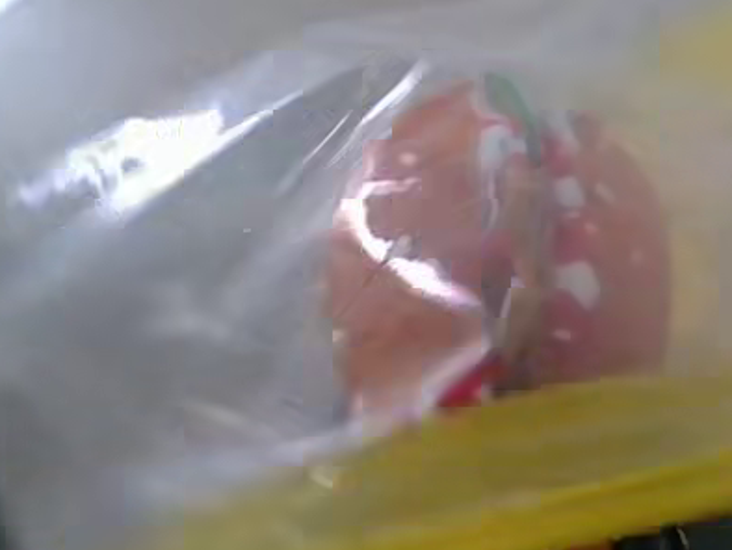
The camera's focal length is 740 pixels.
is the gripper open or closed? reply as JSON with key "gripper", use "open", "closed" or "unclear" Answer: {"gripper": "unclear"}
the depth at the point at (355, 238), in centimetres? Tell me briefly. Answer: Roughly 8.4cm.
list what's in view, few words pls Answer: clear plastic, a reddish-orange rounded item, a yellow strip
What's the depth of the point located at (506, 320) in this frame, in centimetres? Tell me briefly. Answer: It's 7.0cm away.
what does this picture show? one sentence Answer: A blurry close-up of shiny clear plastic over a reddish-orange rounded item with white spots and a bit of green, with a yellow band along the bottom.
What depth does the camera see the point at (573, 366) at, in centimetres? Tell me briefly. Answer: It's 7.1cm away.
